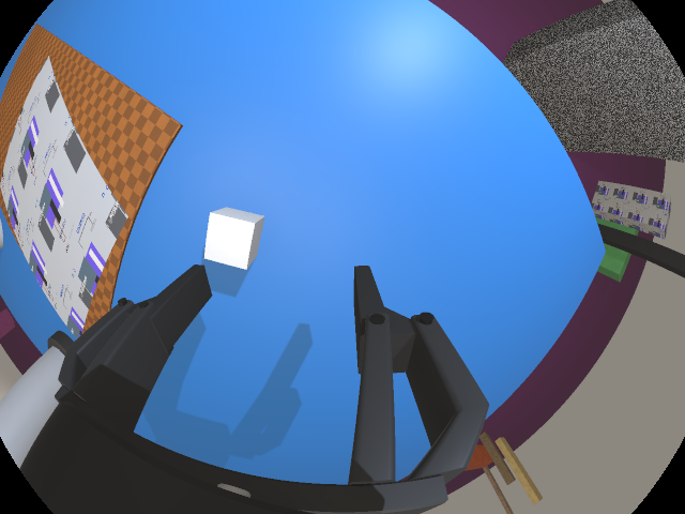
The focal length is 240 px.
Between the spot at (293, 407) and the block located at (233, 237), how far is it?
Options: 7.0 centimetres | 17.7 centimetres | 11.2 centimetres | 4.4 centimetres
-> 17.7 centimetres
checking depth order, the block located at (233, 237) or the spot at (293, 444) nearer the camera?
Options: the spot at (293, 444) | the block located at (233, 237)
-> the block located at (233, 237)
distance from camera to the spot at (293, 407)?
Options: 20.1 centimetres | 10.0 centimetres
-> 20.1 centimetres
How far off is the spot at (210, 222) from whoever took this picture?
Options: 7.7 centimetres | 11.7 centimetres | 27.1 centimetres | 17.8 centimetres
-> 11.7 centimetres
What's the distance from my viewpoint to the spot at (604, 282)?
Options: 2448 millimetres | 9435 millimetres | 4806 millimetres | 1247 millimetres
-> 1247 millimetres
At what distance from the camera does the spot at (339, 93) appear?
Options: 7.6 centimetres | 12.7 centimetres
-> 12.7 centimetres
